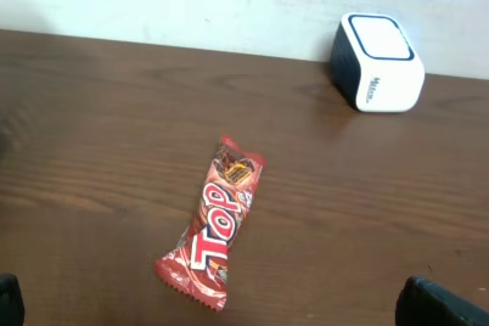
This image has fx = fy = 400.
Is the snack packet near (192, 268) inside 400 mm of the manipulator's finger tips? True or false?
True
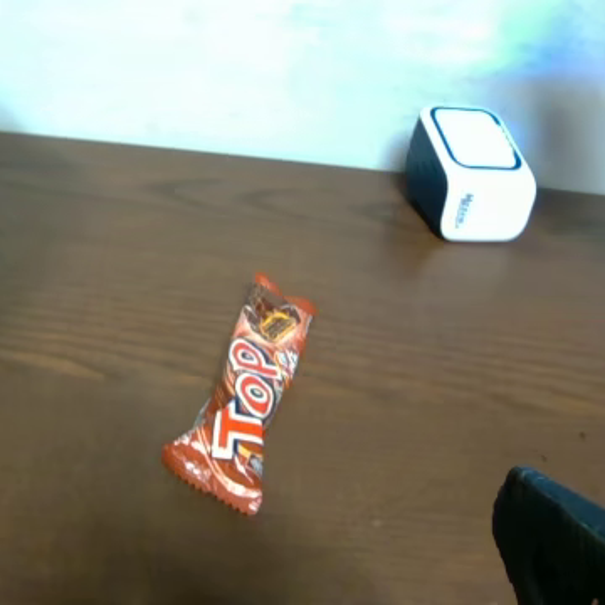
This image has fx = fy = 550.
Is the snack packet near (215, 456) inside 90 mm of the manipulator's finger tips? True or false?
False
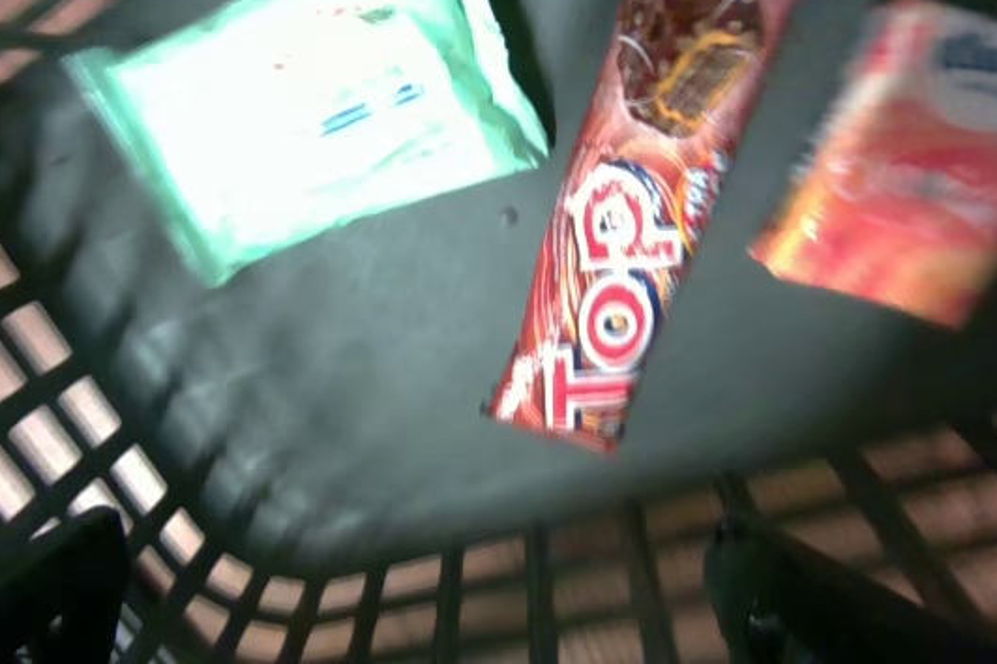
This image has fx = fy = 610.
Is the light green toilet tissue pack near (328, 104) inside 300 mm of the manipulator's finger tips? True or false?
True
